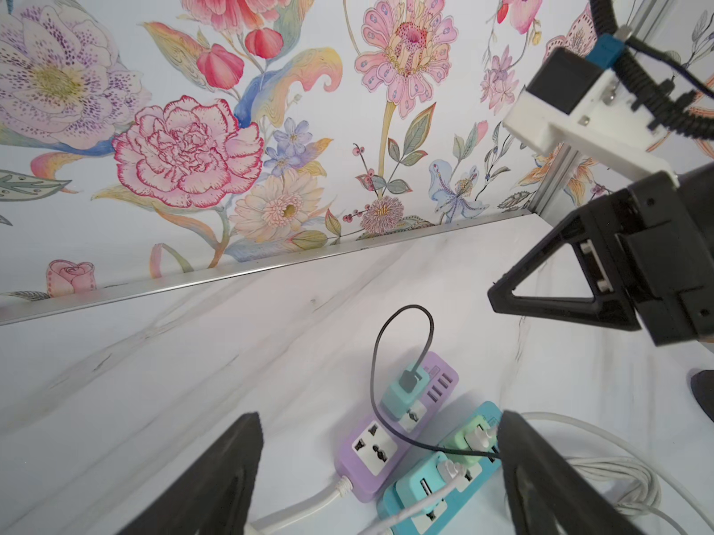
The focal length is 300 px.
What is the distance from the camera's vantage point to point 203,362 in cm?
36.1

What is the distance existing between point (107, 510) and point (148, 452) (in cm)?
4.2

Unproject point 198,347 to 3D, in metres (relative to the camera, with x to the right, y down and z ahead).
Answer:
(-0.185, 0.088, 0.373)

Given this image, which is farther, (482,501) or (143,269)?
(143,269)

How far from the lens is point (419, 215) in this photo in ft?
1.987

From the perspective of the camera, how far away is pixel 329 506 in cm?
28.0

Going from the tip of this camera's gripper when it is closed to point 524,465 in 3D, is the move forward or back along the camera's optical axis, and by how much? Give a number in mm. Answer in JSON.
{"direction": "back", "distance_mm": 19}

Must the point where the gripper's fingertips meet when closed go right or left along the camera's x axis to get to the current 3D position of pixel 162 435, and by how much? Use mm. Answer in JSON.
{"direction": "left", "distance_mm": 192}

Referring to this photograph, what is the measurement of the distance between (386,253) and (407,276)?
61 mm

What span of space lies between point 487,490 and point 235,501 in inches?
12.17

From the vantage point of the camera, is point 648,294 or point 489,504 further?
point 489,504

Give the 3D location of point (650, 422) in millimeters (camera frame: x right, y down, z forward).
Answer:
(387, 191, 368)

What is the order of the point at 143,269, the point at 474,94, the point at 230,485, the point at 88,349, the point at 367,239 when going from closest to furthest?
the point at 230,485 < the point at 88,349 < the point at 143,269 < the point at 474,94 < the point at 367,239

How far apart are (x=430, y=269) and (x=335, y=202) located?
0.645 ft

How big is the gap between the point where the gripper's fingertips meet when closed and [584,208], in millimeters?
135

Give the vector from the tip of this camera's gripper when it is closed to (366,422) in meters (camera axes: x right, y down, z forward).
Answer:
(0.003, 0.097, 0.208)

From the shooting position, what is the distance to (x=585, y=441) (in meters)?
0.343

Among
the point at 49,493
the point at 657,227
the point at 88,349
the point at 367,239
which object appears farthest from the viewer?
the point at 367,239

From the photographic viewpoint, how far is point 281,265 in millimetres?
494

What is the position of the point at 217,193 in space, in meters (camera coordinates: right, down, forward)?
(-0.183, -0.093, 0.414)

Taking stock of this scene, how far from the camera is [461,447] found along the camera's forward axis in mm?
251

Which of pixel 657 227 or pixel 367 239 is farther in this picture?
pixel 367 239

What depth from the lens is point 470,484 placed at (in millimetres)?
274

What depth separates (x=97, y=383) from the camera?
0.333 meters

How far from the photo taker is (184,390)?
0.337 meters

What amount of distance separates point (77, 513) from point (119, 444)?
0.158ft

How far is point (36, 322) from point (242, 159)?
0.944 feet
